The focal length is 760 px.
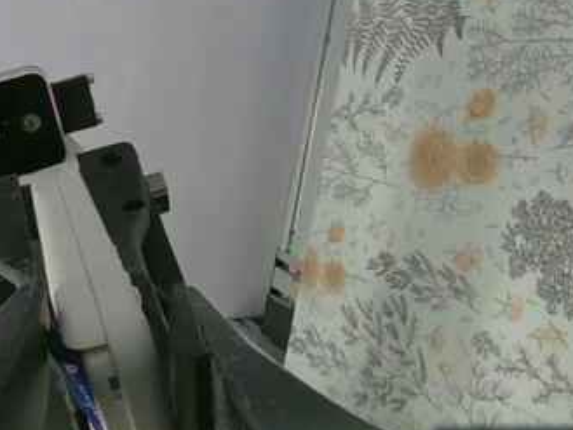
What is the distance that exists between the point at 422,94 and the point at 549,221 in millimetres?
137

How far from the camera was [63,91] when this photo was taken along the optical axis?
0.997 ft

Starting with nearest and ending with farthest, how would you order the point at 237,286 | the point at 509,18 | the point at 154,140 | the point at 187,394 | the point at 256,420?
the point at 256,420 < the point at 187,394 < the point at 509,18 < the point at 154,140 < the point at 237,286

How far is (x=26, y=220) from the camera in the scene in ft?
0.82

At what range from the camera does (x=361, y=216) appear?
635mm

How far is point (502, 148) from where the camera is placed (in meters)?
0.53

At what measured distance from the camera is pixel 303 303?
2.277 ft

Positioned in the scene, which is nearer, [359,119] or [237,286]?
[359,119]

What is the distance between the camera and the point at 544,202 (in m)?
0.50

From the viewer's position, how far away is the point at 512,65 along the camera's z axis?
520 millimetres

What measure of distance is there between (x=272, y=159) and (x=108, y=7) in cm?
23.2

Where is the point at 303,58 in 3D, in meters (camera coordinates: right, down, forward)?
(0.013, -0.150, 0.741)

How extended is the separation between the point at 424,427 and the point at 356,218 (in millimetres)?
168

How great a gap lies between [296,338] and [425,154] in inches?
8.62

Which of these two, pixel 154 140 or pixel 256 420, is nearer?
pixel 256 420

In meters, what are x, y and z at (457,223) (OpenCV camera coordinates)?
(0.112, 0.006, 0.555)

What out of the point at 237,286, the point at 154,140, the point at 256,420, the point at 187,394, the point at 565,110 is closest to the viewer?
the point at 256,420

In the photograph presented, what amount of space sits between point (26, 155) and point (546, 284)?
33.4 centimetres

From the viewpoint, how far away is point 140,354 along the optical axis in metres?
0.13

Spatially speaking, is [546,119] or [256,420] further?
[546,119]

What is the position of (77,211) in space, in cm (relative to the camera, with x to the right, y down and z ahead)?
(-5.5, -0.1, 19.2)

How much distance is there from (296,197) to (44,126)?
458 mm

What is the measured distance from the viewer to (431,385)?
57.2 cm
